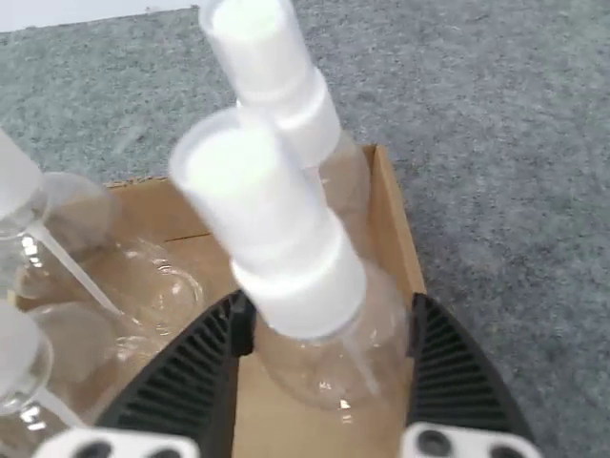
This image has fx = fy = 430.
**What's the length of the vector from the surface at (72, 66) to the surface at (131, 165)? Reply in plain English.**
A straight line from the surface at (72, 66) to the surface at (131, 165) would be 101 millimetres long.

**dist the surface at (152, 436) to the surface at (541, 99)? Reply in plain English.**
Measured in 3D, the distance from the surface at (152, 436) to the surface at (541, 99) is 256 millimetres.

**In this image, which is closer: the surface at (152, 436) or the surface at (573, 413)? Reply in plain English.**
The surface at (152, 436) and the surface at (573, 413) differ in depth, and the closer of them is the surface at (152, 436).

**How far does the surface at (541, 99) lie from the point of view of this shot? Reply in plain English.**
The camera is separated from the surface at (541, 99) by 244 millimetres.

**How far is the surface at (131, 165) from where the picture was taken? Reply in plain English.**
From the lens, the surface at (131, 165) is about 253 millimetres away.

